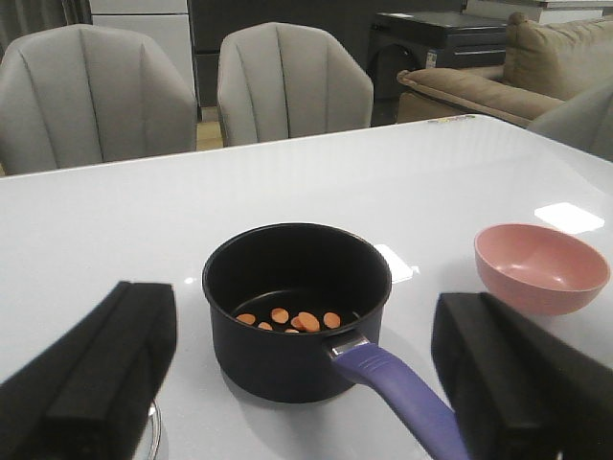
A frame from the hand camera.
Which has the larger depth value, the spot at pixel (71, 35) or the spot at pixel (272, 295)?
=> The spot at pixel (71, 35).
Report the point-to-point distance between the spot at pixel (484, 117) and the spot at pixel (84, 46).
=> 40.1 inches.
How far is the spot at pixel (484, 117) from me, looking through this camera?
=> 45.0 inches.
Is the spot at pixel (293, 85) farther from the camera than the spot at pixel (87, 332), or is it the other way around?
=> The spot at pixel (293, 85).
What depth would a depth sensor at the camera report for the spot at pixel (142, 374)?
=> 3.4 inches.
Based on this photo, what's the distance between the spot at pixel (71, 35) and the spot at pixel (142, 374)?
=> 52.3 inches.
How far does the camera sit from the spot at pixel (84, 46)?
=> 47.8 inches.
